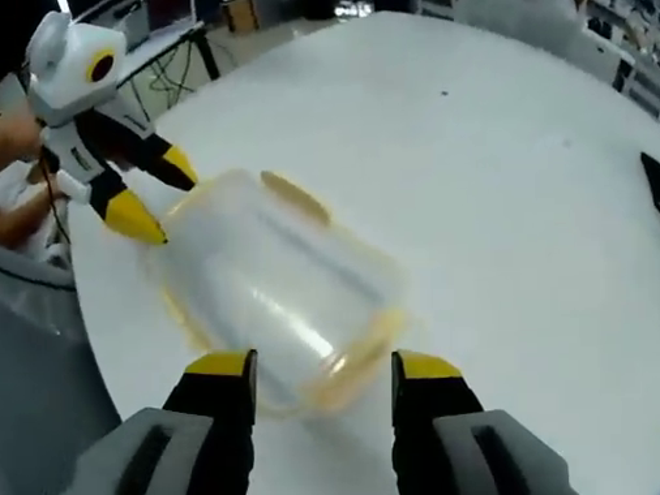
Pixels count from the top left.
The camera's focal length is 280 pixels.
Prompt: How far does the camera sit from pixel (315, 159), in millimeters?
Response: Around 305mm.

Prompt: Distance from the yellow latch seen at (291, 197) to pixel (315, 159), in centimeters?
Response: Around 6.0cm.

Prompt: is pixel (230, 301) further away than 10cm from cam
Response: Yep.

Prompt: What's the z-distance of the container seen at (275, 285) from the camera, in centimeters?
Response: Around 22.9cm.

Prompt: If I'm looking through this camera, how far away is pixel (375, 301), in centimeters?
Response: Around 20.9cm.

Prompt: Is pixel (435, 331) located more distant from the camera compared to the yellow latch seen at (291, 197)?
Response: Nope.

